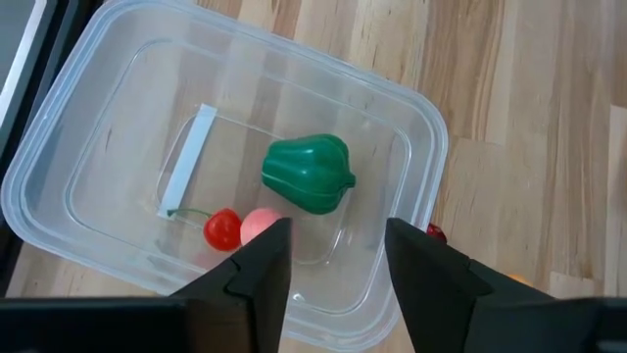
The Euclidean distance from the gripper fingertips to the red cherry is 11.1 centimetres.
The green pepper sits 7.9 centimetres from the gripper's fingertips.
In the left-right direction, the pink ball is displaced from the claw by 4.4 centimetres left.
